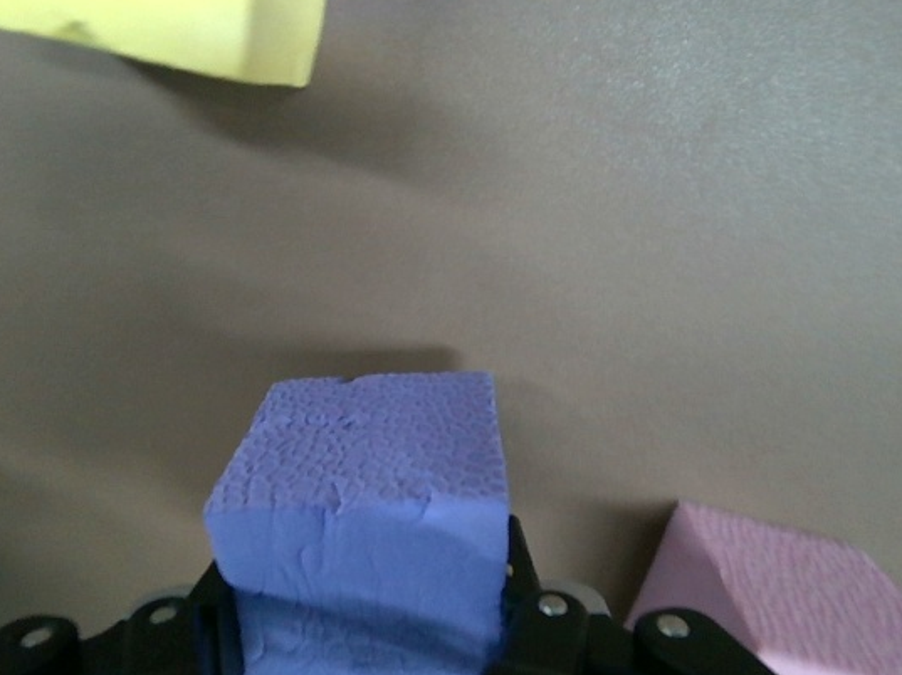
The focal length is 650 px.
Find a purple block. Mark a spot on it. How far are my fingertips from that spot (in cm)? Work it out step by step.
Where the fingertips would meet: at (379, 543), depth ≈ 16.4 cm
Purple block: at (356, 509), depth ≈ 11.4 cm
Ahead = object depth - fingertip depth = 11.4 - 16.4 = -5.0 cm
Right of the fingertips ≈ -0.1 cm
Down from the fingertips ≈ -2.4 cm
Straight-line distance = sqrt(ahead^2 + right^2 + down^2) = sqrt((-5.0)^2 + (-0.1)^2 + (-2.4)^2) = 5.5 cm
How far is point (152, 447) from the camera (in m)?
0.20
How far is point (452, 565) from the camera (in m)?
0.12
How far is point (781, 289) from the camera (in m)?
0.17
